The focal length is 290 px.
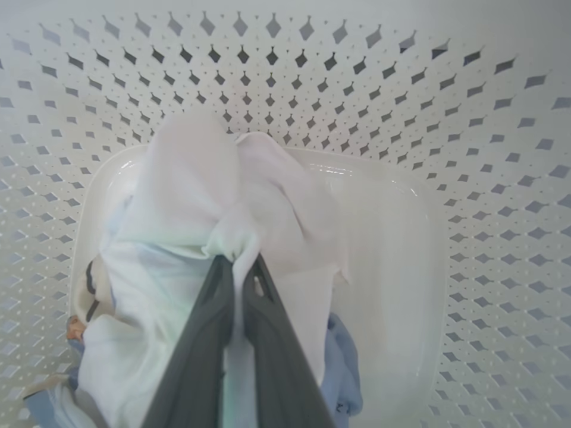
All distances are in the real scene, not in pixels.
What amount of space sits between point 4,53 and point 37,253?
0.129m

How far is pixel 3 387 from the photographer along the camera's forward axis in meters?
0.139

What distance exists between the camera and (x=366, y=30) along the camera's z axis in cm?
10.4

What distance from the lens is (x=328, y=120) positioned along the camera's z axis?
0.164 metres

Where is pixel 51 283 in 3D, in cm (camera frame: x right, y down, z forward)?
(-16.1, 4.9, 18.1)

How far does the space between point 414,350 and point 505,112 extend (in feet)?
0.474

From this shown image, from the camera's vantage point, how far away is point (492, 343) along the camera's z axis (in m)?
0.148

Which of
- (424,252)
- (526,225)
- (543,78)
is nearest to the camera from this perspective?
(543,78)

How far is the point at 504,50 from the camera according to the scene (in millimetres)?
100

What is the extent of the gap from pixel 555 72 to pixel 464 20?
0.035 m

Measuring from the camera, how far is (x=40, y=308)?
0.564 ft

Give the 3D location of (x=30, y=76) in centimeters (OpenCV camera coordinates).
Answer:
(-11.2, -6.1, 11.0)

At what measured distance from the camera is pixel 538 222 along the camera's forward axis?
129 mm

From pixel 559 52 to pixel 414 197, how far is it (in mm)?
109

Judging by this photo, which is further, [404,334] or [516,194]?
[404,334]

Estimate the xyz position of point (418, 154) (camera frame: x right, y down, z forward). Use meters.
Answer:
(0.074, -0.033, 0.171)

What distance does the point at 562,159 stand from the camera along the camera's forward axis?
0.113 m

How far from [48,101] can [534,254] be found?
0.234m

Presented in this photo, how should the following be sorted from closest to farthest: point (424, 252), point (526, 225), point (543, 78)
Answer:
point (543, 78)
point (526, 225)
point (424, 252)

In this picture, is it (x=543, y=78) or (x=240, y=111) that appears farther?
(x=240, y=111)

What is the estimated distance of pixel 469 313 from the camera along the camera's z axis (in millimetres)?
163

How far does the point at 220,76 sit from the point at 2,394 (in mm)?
207

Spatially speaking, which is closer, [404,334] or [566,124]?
[566,124]
